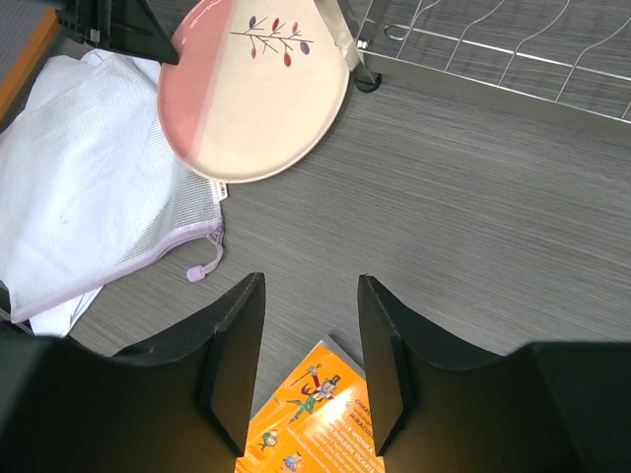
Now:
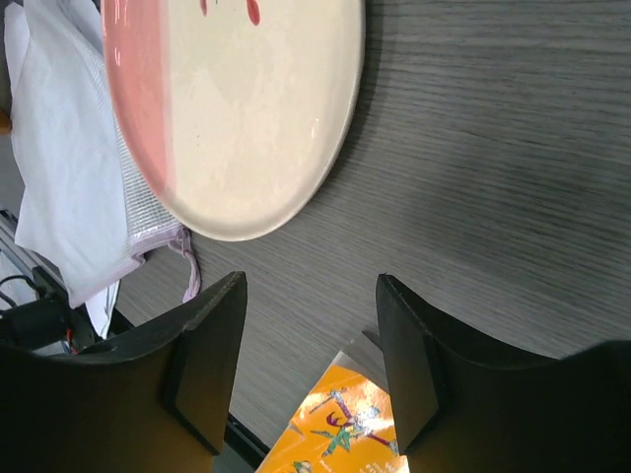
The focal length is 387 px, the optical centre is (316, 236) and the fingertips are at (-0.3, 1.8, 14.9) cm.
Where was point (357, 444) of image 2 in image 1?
[319, 407]
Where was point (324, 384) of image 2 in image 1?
[303, 365]
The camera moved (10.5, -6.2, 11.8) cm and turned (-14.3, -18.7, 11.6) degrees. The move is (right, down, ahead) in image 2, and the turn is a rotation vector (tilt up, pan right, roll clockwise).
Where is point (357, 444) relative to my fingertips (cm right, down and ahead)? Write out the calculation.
In image 1: (319, 407)
Lens distortion: small
Corrected for the turn = (319, 407) rotated by (14.3, 18.7, -11.6) degrees = (470, 292)
Shift in y = 292 − 444 = -152 px
Pixels from centre = 292 − 236 = 56 px
Depth = (focal length × move down − pixels from centre × move ahead) / shift = (387 × (-6.2) − 56 × 11.8) / (-152) = (-2399.4 − 660.8) / (-152) = -3060.2 / (-152) = 20.1 cm
Right of the camera ≈ 2.1 cm
Down from the camera ≈ 11.0 cm
Offset = (right, down, depth) − fingertips = (2.1, 11.0, 20.1) − (-0.3, 1.8, 14.9) = (2.4, 9.2, 5.2) cm
Would the fingertips close on that exact spot? no
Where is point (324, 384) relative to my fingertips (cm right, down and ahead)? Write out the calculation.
In image 1: (303, 365)
Lens distortion: small
Corrected for the turn = (303, 365) rotated by (14.3, 18.7, -11.6) degrees = (447, 255)
Shift in y = 255 − 384 = -129 px
Pixels from centre = 255 − 236 = 19 px
Depth = (focal length × move down − pixels from centre × move ahead) / shift = (387 × (-6.2) − 19 × 11.8) / (-129) = (-2399.4 − 224.2) / (-129) = -2623.6 / (-129) = 20.3 cm
Right of the camera = (x − centre x) × depth / focal length = (324 − 316) × 20.3 / 387 = 0.4 cm
Down from the camera = (y − centre y) × depth / focal length = (384 − 236) × 20.3 / 387 = 7.8 cm
Offset = (right, down, depth) − fingertips = (0.4, 7.8, 20.3) − (-0.3, 1.8, 14.9) = (0.7, 6.0, 5.4) cm
Would the fingertips close on that exact spot? no
